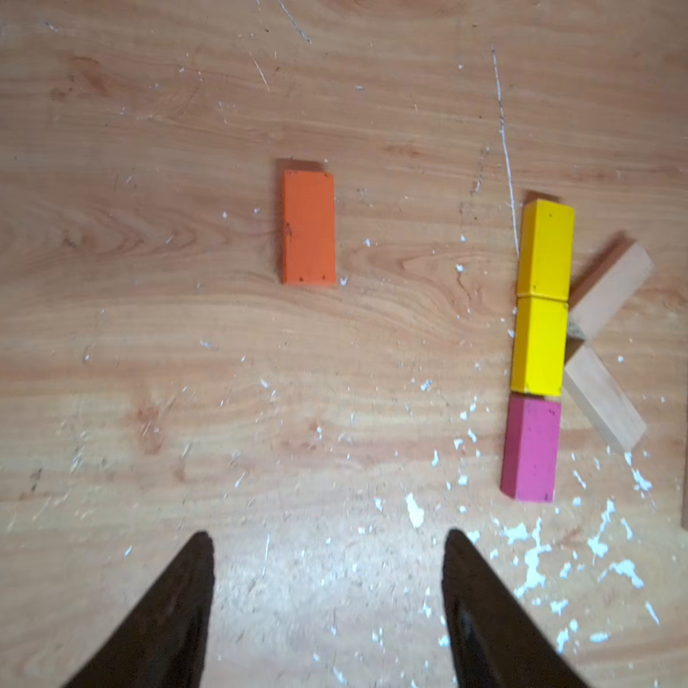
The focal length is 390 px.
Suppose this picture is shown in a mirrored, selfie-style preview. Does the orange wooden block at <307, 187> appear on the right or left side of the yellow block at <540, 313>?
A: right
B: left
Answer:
A
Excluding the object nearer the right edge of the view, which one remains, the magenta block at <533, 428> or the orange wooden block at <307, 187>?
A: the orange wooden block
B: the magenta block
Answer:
A
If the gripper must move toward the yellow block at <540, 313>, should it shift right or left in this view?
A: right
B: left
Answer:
A
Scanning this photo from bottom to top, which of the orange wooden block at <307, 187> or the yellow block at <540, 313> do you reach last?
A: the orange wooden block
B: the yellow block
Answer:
A
